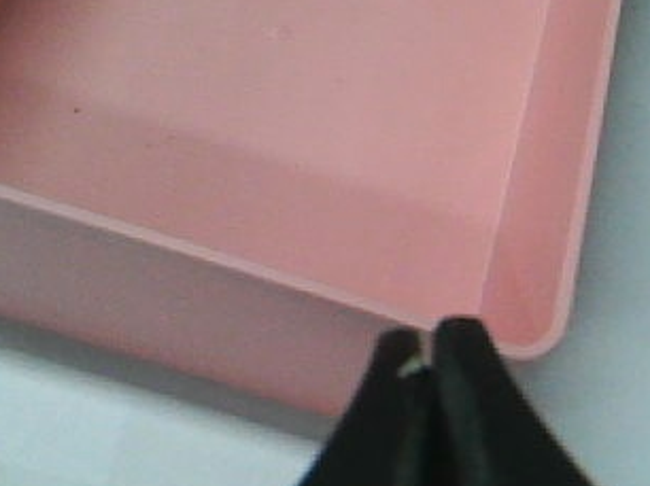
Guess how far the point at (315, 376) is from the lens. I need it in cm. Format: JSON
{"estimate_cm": 33}
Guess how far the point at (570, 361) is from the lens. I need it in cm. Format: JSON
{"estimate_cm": 39}
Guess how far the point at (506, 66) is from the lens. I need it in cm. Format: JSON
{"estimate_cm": 45}
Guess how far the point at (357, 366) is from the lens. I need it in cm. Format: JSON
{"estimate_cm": 31}
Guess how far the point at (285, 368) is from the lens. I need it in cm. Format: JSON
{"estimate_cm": 33}
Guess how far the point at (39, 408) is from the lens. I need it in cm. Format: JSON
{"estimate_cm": 35}
